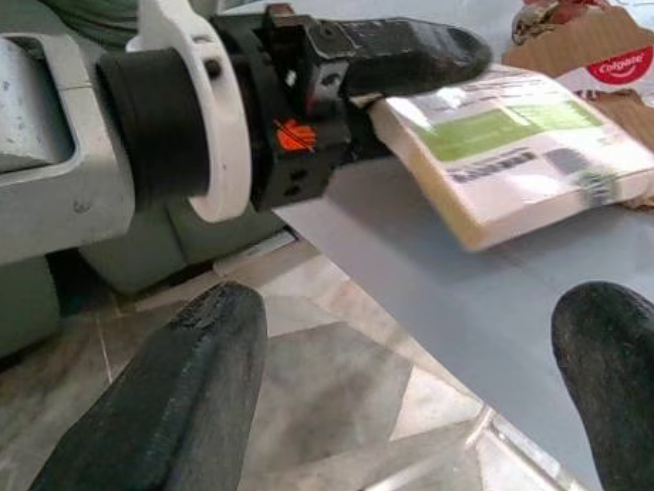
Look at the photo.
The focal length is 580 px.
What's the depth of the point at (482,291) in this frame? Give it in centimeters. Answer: It's 21.2 cm away.
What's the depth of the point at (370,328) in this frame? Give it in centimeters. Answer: It's 111.0 cm away.
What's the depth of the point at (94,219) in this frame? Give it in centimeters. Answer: It's 15.9 cm away.
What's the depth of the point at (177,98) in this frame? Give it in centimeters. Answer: It's 16.4 cm away.
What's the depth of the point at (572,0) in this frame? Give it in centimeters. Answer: It's 34.1 cm away.
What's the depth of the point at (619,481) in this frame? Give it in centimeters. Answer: It's 7.7 cm away.
